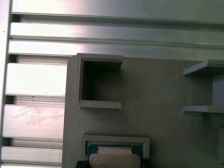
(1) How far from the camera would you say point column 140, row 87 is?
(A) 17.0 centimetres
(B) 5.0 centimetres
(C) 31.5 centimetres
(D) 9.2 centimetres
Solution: (A) 17.0 centimetres
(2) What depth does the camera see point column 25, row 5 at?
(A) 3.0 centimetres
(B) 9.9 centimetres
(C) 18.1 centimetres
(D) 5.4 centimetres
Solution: (C) 18.1 centimetres
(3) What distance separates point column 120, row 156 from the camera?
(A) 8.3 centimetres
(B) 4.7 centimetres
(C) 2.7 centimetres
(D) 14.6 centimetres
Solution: (D) 14.6 centimetres
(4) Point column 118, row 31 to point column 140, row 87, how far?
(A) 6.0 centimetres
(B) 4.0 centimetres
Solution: (A) 6.0 centimetres
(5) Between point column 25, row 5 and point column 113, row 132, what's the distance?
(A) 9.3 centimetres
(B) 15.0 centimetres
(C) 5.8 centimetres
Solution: (B) 15.0 centimetres
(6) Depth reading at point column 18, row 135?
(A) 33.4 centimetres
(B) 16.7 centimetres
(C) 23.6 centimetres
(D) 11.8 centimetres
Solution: (B) 16.7 centimetres
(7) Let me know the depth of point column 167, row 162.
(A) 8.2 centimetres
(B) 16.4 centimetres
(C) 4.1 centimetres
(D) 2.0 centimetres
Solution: (B) 16.4 centimetres
